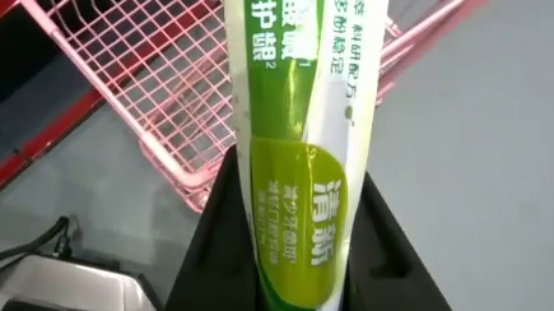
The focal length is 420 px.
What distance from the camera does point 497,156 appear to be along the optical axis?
124.9 cm

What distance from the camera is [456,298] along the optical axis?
1167mm

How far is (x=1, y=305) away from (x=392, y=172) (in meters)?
1.00

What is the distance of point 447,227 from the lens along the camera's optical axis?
1193mm

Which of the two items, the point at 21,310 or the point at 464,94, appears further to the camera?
the point at 464,94

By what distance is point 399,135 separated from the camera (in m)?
1.22

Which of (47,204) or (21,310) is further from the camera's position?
(47,204)

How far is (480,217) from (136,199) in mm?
970

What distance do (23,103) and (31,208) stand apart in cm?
28.2

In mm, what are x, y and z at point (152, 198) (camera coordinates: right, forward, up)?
(-348, 1130, -120)

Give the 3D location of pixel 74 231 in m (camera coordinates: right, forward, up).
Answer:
(-0.549, 1.084, -0.206)

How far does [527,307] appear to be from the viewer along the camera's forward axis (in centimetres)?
120.4

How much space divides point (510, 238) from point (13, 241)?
1.37 metres

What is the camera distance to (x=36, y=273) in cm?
82.4

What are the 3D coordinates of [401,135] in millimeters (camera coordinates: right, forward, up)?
(353, 1218, 54)

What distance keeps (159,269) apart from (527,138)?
1132 millimetres

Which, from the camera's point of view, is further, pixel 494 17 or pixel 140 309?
pixel 494 17

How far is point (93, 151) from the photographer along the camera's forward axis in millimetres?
1117

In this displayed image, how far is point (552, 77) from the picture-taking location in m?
1.31

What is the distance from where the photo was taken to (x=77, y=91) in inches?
40.29

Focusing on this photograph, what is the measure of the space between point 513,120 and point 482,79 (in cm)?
15.2
